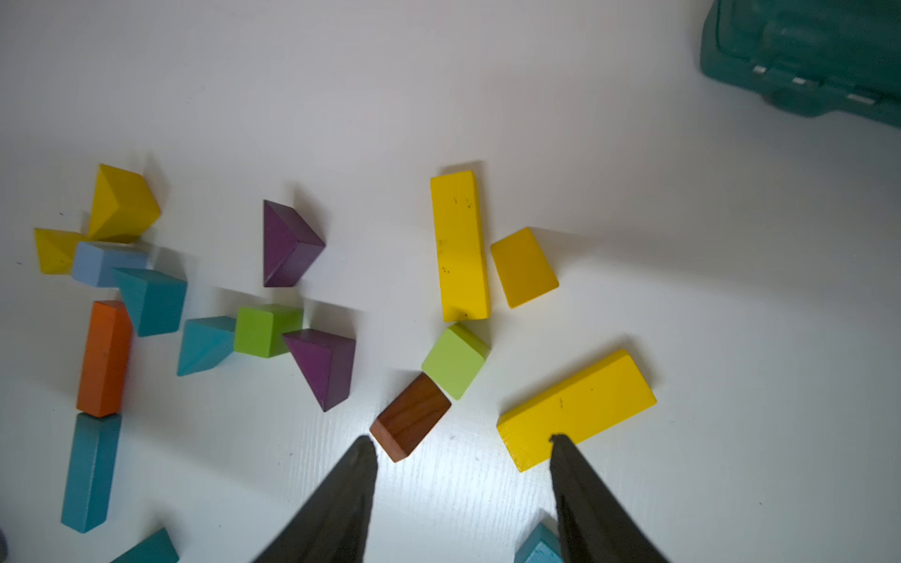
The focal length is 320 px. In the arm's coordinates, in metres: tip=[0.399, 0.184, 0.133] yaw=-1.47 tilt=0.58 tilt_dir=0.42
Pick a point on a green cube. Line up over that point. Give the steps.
Green cube: at (455, 360)
Spot straight below the gripper: (495, 371)
Gap right in the picture ≈ -0.021 m
Gap up in the picture ≈ 0.011 m
Picture right, in the arm's axes = (cos(yaw), sin(yaw)) = (cos(-1.47), sin(-1.47)) = (0.101, -0.995)
Picture up, in the arm's axes = (-sin(yaw), cos(yaw)) = (0.995, 0.101)
Move = gap right * picture right + gap up * picture up = -0.021 * (0.101, -0.995) + 0.011 * (0.995, 0.101) = (0.009, 0.022) m
Goal = tip + move = (0.399, 0.184) + (0.009, 0.022) = (0.408, 0.206) m
Distance to move = sqrt(0.009^2 + 0.022^2) = 0.024 m
Lined up to begin with (within 0.02 m)? 0.024 >= 0.02, so no
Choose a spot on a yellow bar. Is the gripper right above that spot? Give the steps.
Yellow bar: at (605, 393)
Spot straight below the gripper: (495, 371)
Gap right in the picture ≈ 0.066 m
Gap up in the picture ≈ -0.006 m
Picture right, in the arm's axes = (cos(yaw), sin(yaw)) = (cos(-1.47), sin(-1.47)) = (0.101, -0.995)
Picture up, in the arm's axes = (-sin(yaw), cos(yaw)) = (0.995, 0.101)
Move = gap right * picture right + gap up * picture up = 0.066 * (0.101, -0.995) + (-0.006) * (0.995, 0.101) = (0.001, -0.066) m
Goal = tip + move = (0.399, 0.184) + (0.001, -0.066) = (0.400, 0.118) m
Distance to move = sqrt(0.001^2 + (-0.066)^2) = 0.066 m
Lined up (within 0.02 m)? 0.066 >= 0.02, so no
